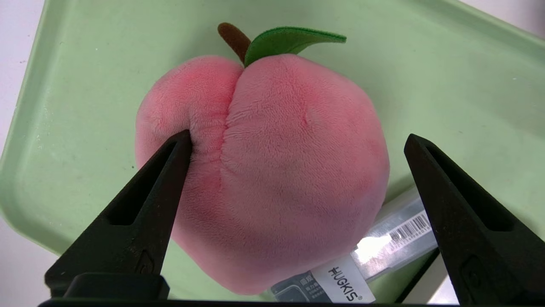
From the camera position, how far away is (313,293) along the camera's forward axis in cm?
18.1

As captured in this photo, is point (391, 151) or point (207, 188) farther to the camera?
point (391, 151)

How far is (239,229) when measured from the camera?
107 mm

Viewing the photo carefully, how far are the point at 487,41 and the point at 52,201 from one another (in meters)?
0.319

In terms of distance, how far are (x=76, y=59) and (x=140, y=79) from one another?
50 mm

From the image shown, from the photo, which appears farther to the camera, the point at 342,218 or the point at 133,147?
the point at 133,147

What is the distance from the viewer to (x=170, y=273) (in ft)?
0.688

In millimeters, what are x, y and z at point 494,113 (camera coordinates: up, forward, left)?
(25, 165, -133)

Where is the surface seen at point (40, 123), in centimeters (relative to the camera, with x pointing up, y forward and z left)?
(2.4, 20.4, 17.5)

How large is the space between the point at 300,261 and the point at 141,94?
15.4 cm

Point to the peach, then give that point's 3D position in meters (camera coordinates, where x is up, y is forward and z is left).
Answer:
[272,170], at (-0.006, 0.110, 0.001)

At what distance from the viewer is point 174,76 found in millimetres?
120

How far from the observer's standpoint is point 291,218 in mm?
112

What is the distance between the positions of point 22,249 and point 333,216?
0.263 m

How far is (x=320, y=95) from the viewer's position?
4.49 inches

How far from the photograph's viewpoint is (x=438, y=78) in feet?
0.545

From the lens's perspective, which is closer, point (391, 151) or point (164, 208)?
point (164, 208)

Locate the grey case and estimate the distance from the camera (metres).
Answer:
(395, 238), 0.169 metres

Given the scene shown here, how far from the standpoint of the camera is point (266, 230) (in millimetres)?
111
